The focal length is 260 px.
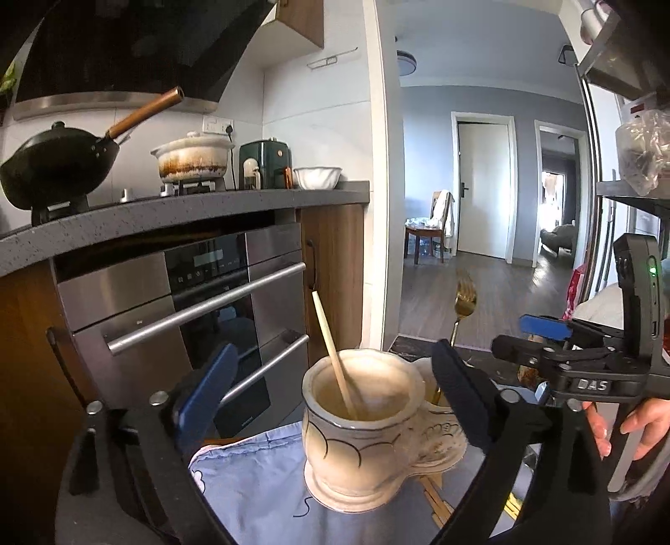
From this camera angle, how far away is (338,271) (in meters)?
0.922

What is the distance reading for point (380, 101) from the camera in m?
0.848

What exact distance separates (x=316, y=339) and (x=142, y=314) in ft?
1.957

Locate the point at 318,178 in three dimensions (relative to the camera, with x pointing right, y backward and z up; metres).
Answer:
(-0.051, -0.909, 0.359)

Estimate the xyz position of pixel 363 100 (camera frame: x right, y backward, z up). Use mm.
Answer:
(133, -888, 725)

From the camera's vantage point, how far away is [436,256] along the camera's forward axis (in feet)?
10.337

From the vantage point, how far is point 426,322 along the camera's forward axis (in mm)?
1567

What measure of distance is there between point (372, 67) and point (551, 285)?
109.95 inches

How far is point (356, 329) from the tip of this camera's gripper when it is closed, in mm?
1053

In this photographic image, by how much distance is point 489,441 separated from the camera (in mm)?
57

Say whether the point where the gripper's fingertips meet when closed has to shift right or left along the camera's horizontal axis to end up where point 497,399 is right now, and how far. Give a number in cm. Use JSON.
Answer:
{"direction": "right", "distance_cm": 5.7}

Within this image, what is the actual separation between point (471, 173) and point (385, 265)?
294.6 cm

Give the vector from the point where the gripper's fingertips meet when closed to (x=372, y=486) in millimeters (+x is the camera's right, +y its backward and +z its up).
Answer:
(31, -13, -123)

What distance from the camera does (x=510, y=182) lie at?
270.5 centimetres

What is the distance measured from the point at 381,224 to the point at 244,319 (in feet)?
2.234

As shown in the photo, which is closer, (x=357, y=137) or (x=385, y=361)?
(x=385, y=361)

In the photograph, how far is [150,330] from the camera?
315mm

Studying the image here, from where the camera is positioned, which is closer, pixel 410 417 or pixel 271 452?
pixel 410 417

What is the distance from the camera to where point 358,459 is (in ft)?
0.443

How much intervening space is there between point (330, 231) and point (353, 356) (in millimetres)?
665

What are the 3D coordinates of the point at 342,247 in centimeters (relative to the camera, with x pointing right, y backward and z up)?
(4.0, -92.6, 9.9)

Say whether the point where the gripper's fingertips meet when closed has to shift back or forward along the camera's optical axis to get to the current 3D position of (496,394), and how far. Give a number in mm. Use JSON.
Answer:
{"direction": "back", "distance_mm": 60}

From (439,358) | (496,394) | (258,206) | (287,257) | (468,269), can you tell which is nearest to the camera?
(496,394)

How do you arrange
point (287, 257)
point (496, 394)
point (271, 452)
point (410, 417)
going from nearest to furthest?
point (496, 394) < point (410, 417) < point (271, 452) < point (287, 257)

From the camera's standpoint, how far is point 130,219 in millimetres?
277

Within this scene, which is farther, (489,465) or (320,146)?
(320,146)

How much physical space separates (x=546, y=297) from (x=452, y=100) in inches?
108.45
